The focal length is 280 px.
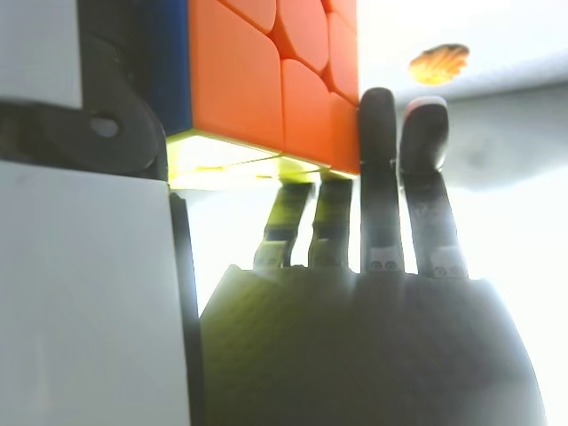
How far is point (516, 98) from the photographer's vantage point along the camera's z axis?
0.316 meters

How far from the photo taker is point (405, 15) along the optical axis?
0.575ft

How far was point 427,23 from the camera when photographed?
0.598ft

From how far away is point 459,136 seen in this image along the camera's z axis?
0.353 meters

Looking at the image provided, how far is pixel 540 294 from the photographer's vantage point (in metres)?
0.330

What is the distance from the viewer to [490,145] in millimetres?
340

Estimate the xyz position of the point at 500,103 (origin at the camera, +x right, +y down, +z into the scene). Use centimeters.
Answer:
(24.0, -13.5, 32.6)

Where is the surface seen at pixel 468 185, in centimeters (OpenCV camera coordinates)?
(21.5, -3.8, 35.6)

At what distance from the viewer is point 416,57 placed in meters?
0.225

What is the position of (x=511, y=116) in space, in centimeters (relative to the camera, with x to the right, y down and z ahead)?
(25.1, -11.8, 32.3)

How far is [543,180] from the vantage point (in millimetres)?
316

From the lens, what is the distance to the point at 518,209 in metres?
0.334
